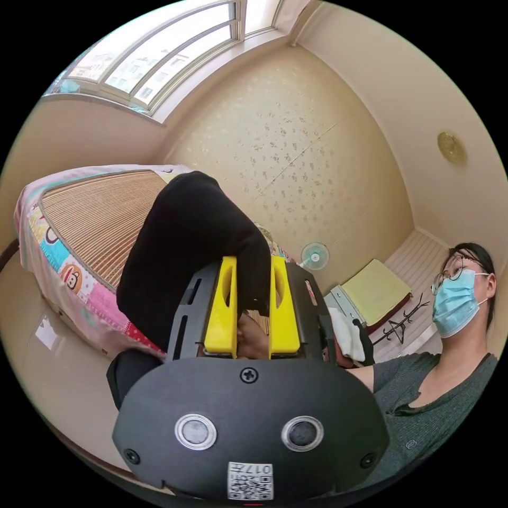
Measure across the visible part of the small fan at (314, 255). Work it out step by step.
Actual span ≈ 35.6 cm
Edges: (302, 253), (329, 259)
Span in the image = √((329 − 302)² + (259 − 253)²) = 28 px
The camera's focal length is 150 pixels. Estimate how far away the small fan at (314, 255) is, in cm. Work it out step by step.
Depth = focal length × actual span / span in the image = 150 × 35.6 / 28 = 190.7 cm
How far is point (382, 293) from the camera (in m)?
1.860
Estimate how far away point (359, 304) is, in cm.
202.5
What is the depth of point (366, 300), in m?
1.977
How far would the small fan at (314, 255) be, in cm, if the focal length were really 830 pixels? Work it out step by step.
Depth = focal length × actual span / span in the image = 830 × 35.6 / 28 = 1055.3 cm
